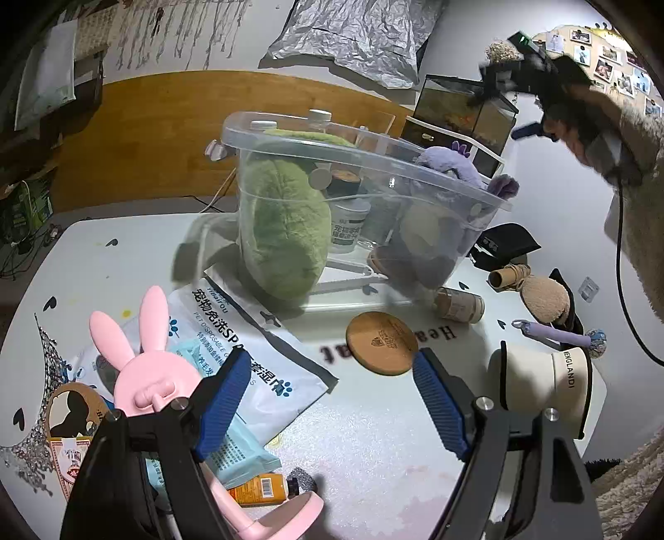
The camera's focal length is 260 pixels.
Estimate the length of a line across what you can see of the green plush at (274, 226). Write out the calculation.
True span ≈ 9.0 cm
Edge pixels: (240, 226), (330, 226)
Span in pixels = 330 − 240 = 90 px
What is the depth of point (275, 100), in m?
0.787
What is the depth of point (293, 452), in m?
0.190
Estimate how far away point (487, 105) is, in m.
0.490
